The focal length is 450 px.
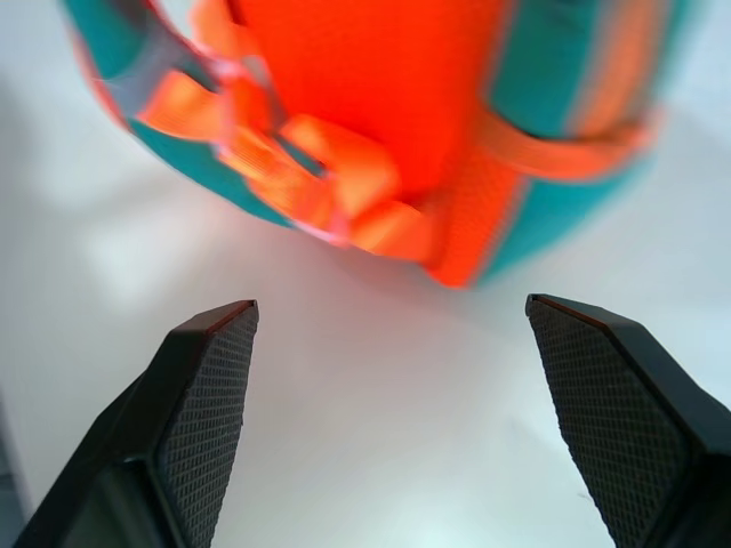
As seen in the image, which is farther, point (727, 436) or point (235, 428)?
point (235, 428)

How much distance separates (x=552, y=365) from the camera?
0.304 ft

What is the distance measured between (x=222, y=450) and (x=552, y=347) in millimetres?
67

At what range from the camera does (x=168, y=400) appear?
0.062 meters

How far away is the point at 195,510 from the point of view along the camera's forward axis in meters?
0.066

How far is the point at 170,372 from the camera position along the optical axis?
0.067 m

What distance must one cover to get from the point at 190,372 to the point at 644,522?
69 mm

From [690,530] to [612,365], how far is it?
23 millimetres

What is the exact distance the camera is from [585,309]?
0.085 metres

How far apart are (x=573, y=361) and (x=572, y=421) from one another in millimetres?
11

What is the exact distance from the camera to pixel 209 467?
2.79 inches

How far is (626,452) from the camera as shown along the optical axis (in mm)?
67

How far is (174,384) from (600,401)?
67 millimetres

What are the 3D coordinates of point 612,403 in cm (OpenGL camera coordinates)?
(4.0, -2.1, -7.0)

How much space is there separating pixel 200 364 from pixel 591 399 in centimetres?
6.5

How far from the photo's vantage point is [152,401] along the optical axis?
6.2 centimetres

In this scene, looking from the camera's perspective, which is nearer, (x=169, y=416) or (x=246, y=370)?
(x=169, y=416)

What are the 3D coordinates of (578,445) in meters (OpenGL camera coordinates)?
(0.039, -0.031, -0.080)

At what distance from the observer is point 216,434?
74mm

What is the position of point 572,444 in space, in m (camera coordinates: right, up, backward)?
(0.039, -0.032, -0.082)

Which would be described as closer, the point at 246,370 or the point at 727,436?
the point at 727,436
